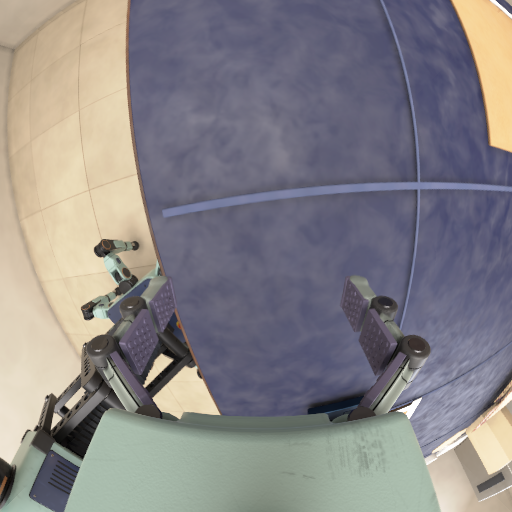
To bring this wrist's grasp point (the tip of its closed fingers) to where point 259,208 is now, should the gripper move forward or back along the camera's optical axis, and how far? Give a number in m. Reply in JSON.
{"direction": "forward", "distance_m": 0.101}

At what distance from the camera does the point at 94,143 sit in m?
0.830

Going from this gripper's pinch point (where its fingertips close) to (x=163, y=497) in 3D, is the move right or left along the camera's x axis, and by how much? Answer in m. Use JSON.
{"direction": "left", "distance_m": 0.019}

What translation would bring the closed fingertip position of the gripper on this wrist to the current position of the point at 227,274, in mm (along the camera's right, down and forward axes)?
(-35, 0, 128)

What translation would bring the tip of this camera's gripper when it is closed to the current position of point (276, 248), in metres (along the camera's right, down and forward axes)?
(0.022, -0.030, 0.118)

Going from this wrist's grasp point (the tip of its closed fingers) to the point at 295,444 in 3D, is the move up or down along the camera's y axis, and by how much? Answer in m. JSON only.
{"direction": "down", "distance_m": 0.017}

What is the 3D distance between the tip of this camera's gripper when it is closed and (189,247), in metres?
0.142

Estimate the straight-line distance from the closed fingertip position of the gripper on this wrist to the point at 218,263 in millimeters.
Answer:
131

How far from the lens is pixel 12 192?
85.0 cm

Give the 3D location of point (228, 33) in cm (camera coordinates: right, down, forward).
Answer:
(-3.0, -24.3, 16.4)

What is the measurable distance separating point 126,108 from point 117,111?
52mm

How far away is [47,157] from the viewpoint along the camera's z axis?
0.819 meters

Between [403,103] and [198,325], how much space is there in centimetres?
39.1

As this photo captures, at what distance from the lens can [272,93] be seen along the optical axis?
19.4 centimetres

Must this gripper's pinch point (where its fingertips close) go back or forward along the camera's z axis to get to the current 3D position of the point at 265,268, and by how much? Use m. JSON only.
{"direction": "forward", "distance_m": 0.126}

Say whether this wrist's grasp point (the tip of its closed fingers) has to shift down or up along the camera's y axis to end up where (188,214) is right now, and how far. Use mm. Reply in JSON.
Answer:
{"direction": "up", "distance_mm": 67}

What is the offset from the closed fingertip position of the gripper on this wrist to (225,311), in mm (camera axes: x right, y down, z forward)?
(-41, 49, 147)

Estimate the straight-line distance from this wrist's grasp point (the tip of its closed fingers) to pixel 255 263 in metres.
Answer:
0.124

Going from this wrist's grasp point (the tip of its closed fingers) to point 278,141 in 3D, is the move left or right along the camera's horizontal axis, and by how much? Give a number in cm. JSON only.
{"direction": "right", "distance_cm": 2.2}

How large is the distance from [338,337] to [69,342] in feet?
6.352
